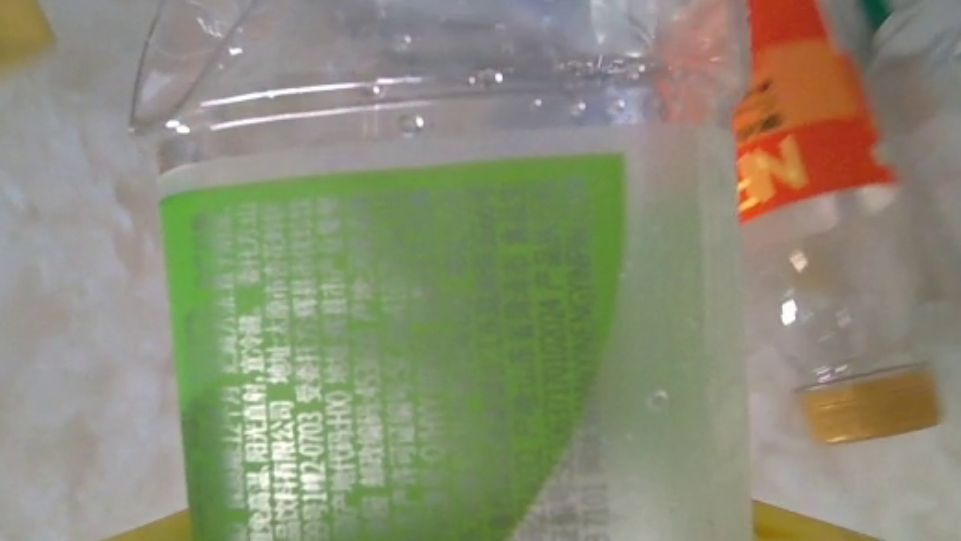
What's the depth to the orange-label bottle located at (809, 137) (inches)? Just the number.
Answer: 8.7
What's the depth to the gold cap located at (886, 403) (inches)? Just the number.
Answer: 8.3
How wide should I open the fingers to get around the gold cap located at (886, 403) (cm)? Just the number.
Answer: 1.8
